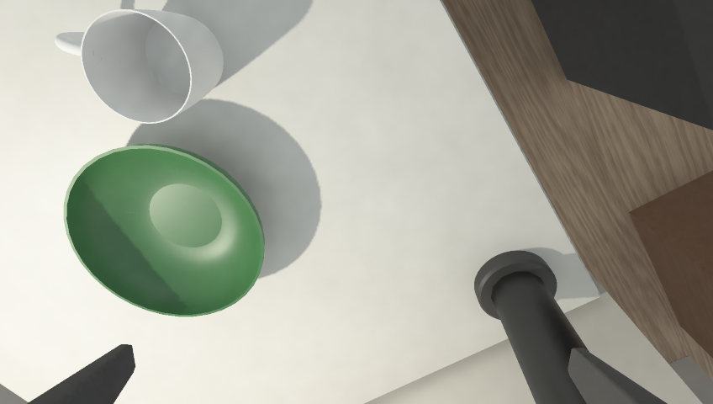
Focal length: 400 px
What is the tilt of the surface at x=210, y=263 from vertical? 61°.
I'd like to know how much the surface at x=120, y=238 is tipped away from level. 38°.
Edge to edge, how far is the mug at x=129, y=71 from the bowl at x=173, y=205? 3.1 centimetres.
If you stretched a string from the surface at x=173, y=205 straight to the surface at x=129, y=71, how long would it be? 14.8 centimetres.
